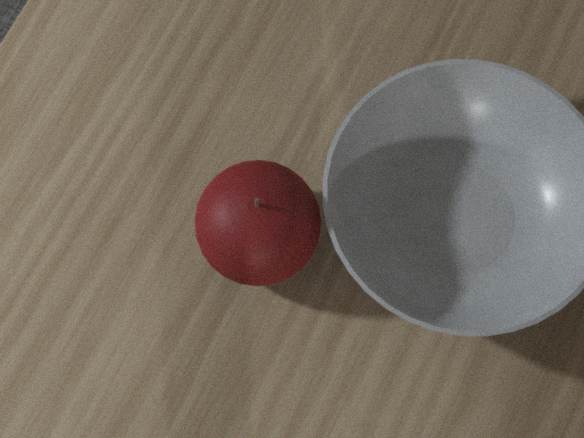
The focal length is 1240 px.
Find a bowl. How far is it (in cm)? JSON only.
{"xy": [460, 197], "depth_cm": 81.0}
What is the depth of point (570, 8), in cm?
85.6
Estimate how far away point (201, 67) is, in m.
0.84
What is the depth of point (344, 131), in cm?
77.2
